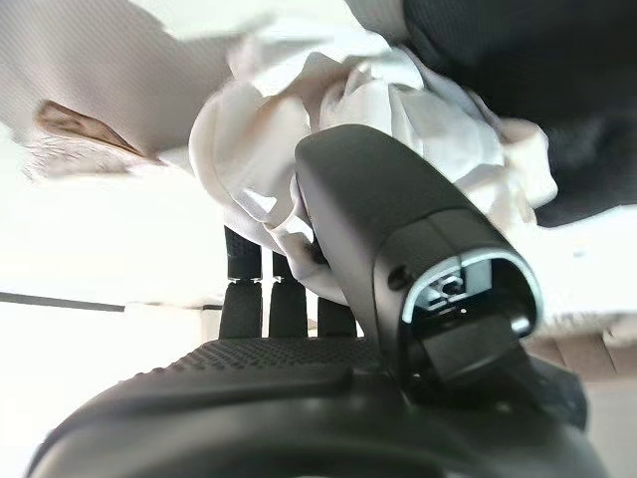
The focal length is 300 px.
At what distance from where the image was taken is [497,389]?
5.1cm

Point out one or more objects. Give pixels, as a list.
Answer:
- black garment (538, 69)
- pale garment (398, 111)

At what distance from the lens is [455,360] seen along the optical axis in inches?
2.04

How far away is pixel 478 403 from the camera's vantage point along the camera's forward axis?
0.166ft
